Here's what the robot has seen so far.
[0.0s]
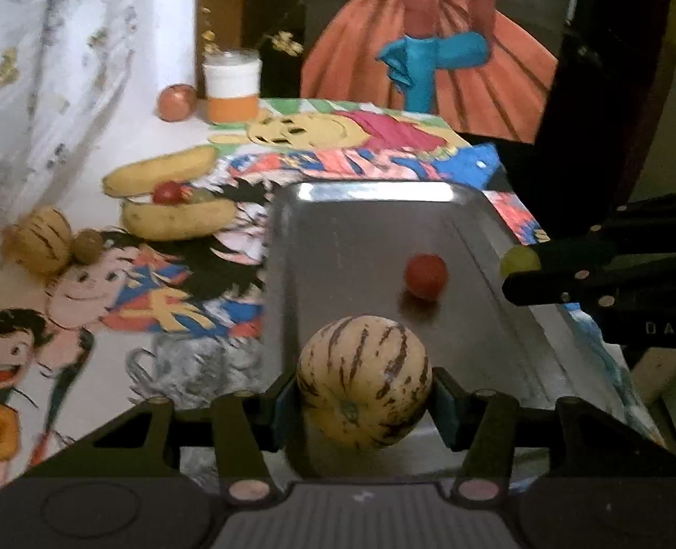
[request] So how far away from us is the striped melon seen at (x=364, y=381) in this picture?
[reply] About 12.4 centimetres.
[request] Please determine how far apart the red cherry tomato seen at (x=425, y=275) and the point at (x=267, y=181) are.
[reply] About 22.0 centimetres.
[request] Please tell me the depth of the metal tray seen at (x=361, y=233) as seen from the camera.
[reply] About 33.3 centimetres.
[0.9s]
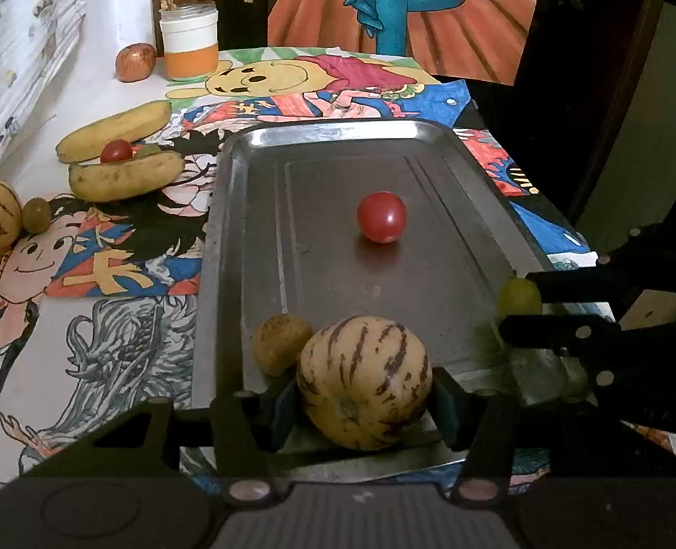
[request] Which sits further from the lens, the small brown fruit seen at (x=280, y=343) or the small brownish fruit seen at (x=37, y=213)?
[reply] The small brownish fruit.
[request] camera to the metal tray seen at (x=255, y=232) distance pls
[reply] About 25.3 centimetres.
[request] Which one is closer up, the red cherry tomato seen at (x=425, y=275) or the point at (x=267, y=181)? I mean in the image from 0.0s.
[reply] The red cherry tomato seen at (x=425, y=275).
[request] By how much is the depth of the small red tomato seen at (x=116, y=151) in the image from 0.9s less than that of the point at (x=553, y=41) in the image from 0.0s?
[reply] 42.2 centimetres.
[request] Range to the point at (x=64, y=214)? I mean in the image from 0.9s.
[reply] About 26.4 centimetres.
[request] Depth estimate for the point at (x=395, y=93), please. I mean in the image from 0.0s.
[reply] About 82.6 centimetres.
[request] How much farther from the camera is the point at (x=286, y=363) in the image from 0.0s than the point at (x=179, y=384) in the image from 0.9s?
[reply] 4.4 centimetres.
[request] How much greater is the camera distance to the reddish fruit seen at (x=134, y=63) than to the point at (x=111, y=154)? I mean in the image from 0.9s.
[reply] About 17.2 centimetres.
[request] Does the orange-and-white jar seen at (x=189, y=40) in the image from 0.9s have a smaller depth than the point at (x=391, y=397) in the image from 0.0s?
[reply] No.
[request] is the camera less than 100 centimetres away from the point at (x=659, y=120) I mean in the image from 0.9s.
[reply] Yes.
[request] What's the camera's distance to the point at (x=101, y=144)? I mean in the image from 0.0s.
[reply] About 42.3 centimetres.
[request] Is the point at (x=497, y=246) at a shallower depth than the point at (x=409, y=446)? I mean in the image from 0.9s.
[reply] No.
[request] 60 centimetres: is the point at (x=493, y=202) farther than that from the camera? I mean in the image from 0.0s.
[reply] No.
